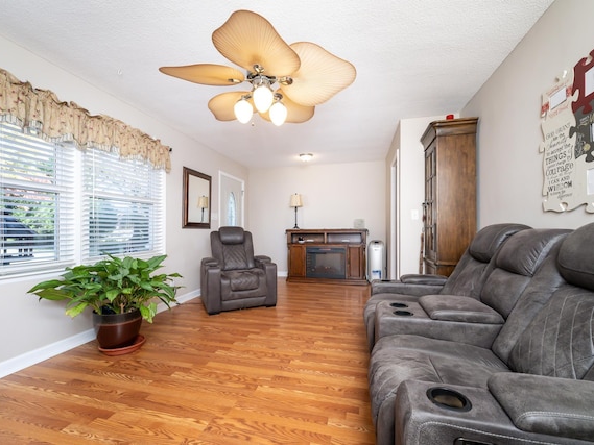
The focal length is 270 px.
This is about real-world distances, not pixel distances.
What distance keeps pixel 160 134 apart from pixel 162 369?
2.68m

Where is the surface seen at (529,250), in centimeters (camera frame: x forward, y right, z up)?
(143, 121, -15)

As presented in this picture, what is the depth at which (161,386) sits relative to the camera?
5.62 feet

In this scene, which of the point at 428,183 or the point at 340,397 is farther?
the point at 428,183

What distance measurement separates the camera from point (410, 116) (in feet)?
10.5

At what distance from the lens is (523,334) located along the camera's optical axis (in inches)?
47.3

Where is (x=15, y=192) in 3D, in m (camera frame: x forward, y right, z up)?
(1.94, -2.10, 0.23)

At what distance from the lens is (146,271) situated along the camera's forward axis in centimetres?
225

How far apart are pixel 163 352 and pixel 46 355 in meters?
0.90

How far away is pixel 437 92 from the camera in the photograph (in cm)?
264

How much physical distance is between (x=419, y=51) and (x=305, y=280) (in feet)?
13.5

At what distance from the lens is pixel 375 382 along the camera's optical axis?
3.57ft

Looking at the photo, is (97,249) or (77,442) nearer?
(77,442)

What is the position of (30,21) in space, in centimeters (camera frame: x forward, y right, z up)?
(171, -174, 132)

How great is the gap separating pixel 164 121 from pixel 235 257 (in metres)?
2.03

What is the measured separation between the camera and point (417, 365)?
43.5 inches

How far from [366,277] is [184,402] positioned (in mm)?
4131

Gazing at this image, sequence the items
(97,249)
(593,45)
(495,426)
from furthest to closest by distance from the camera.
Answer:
(97,249), (593,45), (495,426)

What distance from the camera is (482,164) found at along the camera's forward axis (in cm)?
252

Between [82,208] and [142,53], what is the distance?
148cm

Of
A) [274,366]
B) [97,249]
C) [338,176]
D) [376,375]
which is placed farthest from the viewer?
[338,176]

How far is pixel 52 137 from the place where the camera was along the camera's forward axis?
2096 millimetres
